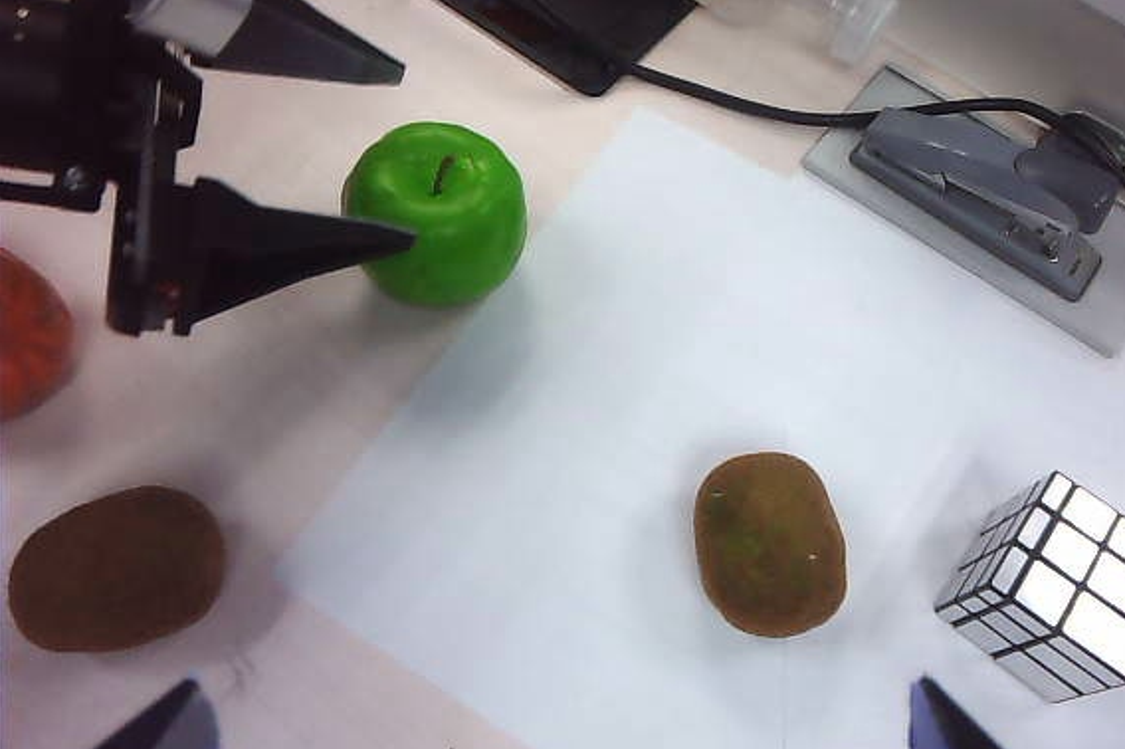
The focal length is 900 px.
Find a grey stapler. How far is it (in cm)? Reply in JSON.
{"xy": [1024, 203], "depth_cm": 43.6}
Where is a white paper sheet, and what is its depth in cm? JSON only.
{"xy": [704, 312], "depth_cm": 44.1}
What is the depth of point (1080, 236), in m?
0.461
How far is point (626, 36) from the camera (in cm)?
50.7
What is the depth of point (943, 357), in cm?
44.0
